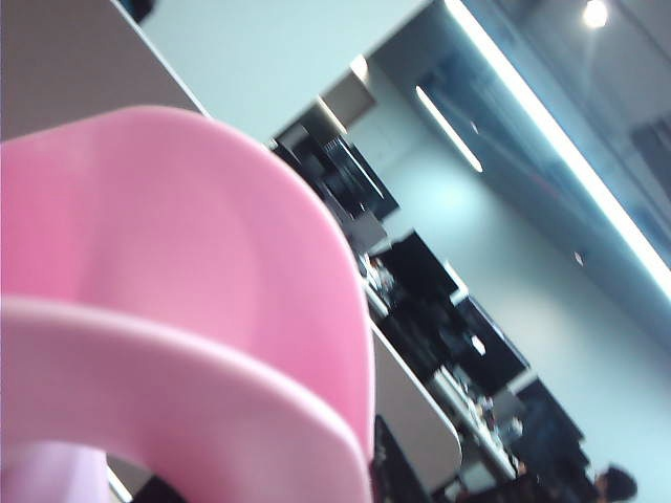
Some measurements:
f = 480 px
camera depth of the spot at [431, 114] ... 14.8 ft
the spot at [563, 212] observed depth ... 14.0 ft
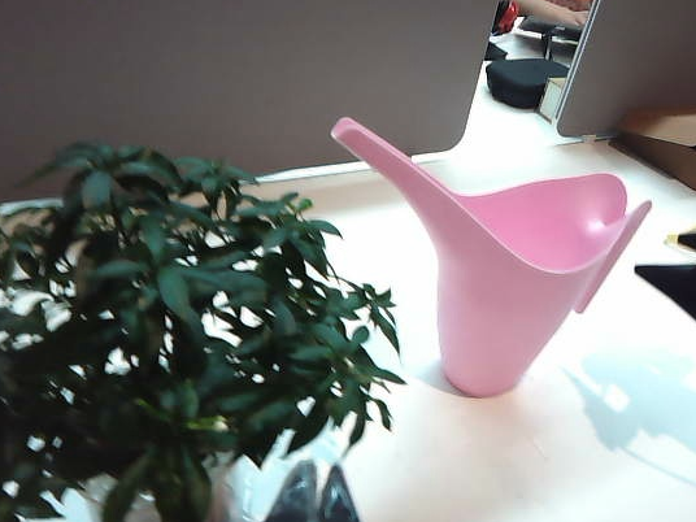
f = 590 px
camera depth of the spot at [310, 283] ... 1.0 ft
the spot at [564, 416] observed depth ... 1.9 ft
